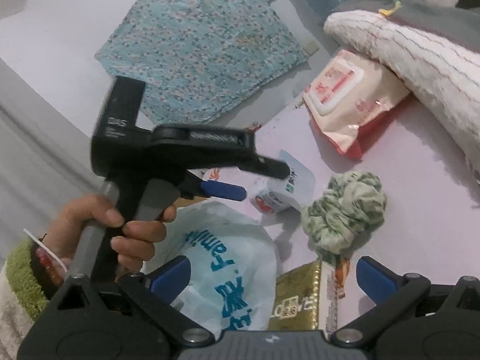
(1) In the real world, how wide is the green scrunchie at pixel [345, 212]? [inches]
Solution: Just about 2.3 in.
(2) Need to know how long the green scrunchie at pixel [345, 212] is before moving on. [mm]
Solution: Probably 89 mm.
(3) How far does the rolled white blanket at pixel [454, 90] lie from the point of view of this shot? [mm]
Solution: Estimated at 139 mm.
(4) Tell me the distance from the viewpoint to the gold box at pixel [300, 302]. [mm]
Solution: Its depth is about 194 mm.
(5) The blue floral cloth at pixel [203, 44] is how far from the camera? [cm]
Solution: It's about 161.1 cm away.
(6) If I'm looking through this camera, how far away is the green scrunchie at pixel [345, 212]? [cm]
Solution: It's 20.7 cm away.
